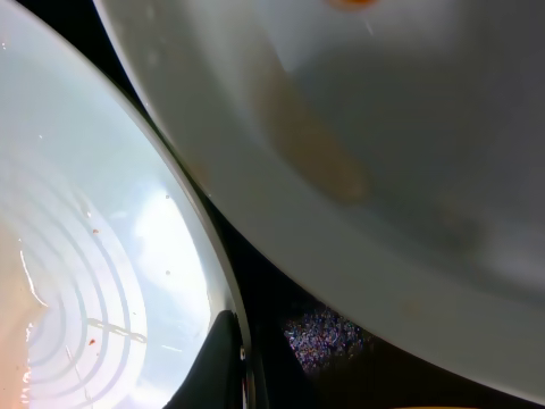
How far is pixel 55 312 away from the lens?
4.16 inches

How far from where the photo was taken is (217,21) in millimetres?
66

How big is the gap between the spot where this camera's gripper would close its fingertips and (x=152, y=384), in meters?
0.04

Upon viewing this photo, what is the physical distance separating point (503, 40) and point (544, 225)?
0.04 meters

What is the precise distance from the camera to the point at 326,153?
0.07 meters

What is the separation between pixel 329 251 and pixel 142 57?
2.06 inches

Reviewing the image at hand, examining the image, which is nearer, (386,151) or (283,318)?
(386,151)

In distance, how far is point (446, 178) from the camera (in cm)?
7.4

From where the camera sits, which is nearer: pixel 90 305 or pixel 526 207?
pixel 526 207

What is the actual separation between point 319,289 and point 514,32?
5.6 centimetres

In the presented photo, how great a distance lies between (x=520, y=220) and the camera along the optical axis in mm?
75

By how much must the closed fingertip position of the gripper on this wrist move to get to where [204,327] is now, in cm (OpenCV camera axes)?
(-0.8, -0.2, 0.2)

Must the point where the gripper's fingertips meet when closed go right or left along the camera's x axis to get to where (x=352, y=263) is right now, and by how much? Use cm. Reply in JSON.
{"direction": "right", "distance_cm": 2.6}

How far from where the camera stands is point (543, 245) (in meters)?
0.08

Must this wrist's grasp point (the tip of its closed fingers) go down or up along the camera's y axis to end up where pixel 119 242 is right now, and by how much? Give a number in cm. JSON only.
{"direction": "up", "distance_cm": 2.5}

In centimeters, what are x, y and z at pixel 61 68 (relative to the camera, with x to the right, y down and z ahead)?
(-4.6, -3.0, 7.6)

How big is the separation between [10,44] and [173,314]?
0.07 meters

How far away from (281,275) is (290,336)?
0.02 m

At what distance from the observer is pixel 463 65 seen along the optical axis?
6.7 cm

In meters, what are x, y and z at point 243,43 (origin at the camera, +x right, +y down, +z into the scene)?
(-0.005, -0.030, 0.068)

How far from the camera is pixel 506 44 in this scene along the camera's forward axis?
0.07m

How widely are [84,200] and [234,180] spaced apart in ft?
0.14

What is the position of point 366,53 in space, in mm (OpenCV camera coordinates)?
(16, -27, 67)

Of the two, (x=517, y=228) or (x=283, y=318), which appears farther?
(x=283, y=318)

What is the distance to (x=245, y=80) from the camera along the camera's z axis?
7.0cm
